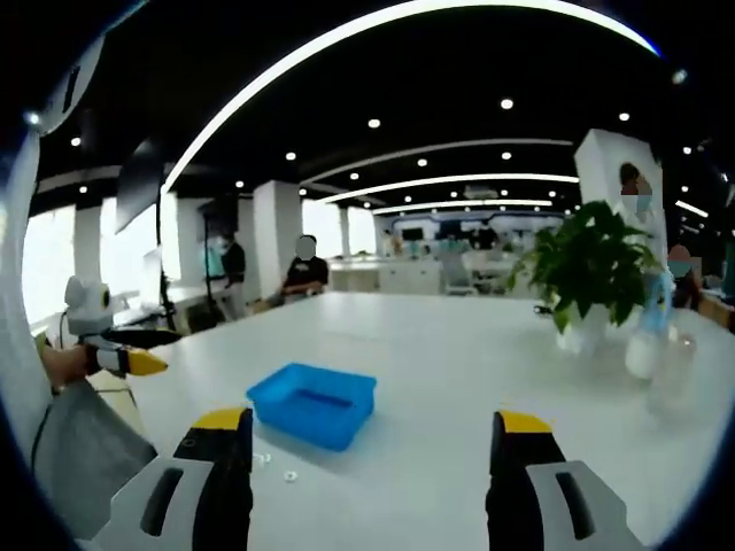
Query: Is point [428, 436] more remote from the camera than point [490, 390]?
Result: No.
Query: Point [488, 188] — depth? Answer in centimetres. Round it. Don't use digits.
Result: Four hundred twenty-seven centimetres.
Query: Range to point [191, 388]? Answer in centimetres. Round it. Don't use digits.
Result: Thirty-nine centimetres.
